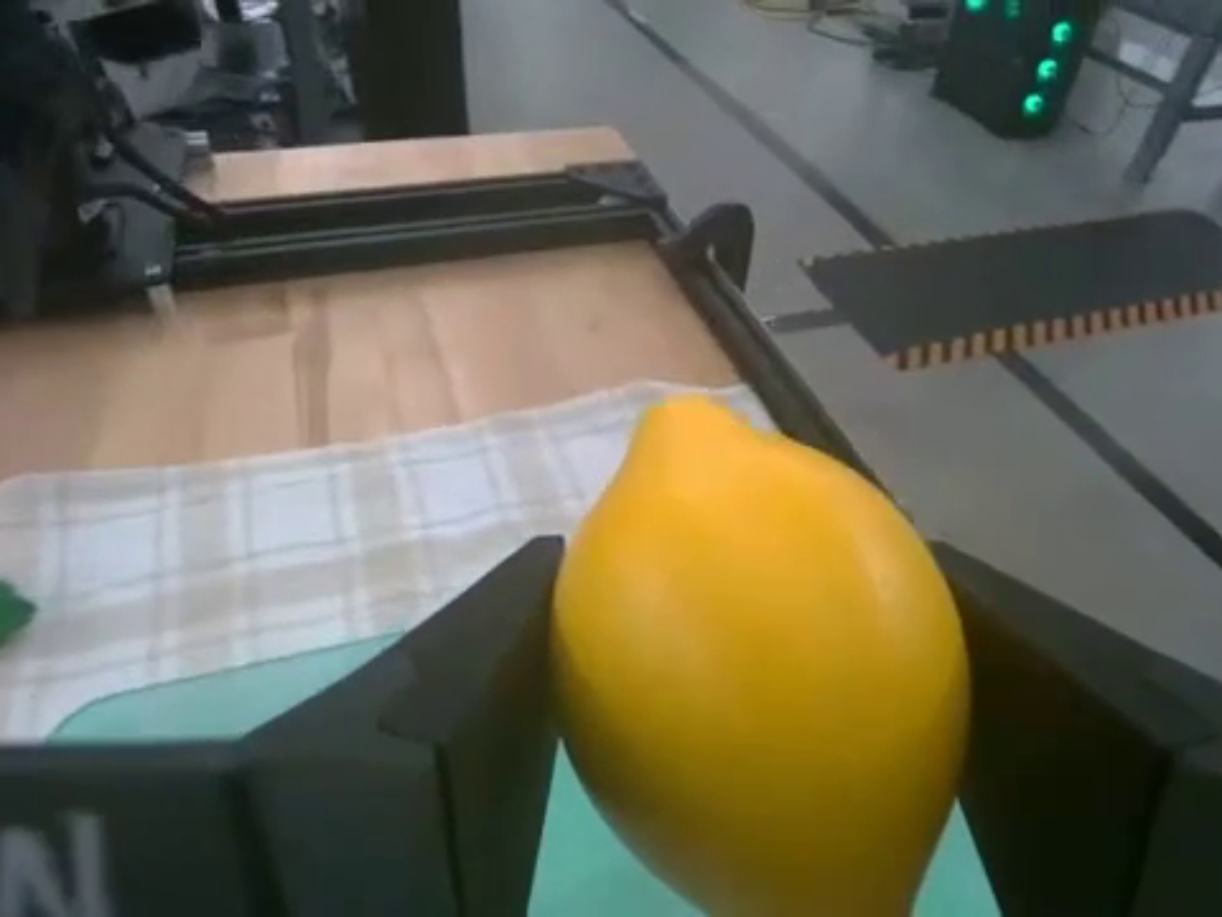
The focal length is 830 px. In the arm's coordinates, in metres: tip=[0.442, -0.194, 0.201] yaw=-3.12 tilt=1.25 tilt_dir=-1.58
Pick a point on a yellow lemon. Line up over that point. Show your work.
Yellow lemon: at (765, 668)
Where the gripper would land: (725, 591)
Gap right in the picture ≈ -0.003 m
Gap up in the picture ≈ -0.028 m
Picture right, in the arm's axes = (cos(yaw), sin(yaw)) = (cos(-3.12), sin(-3.12)) = (-1.000, -0.022)
Picture up, in the arm's axes = (-sin(yaw), cos(yaw)) = (0.022, -1.000)
Move = gap right × picture right + gap up × picture up = -0.003 × (-1.000, -0.022) + (-0.028) × (0.022, -1.000) = (0.002, 0.028) m
Target = tip + move = (0.442, -0.194) + (0.002, 0.028) = (0.444, -0.166) m
Length of the move = √(0.002² + 0.028²) = 0.028 m
Already lined up (within 0.02 m)? 0.028 ≥ 0.02, so no
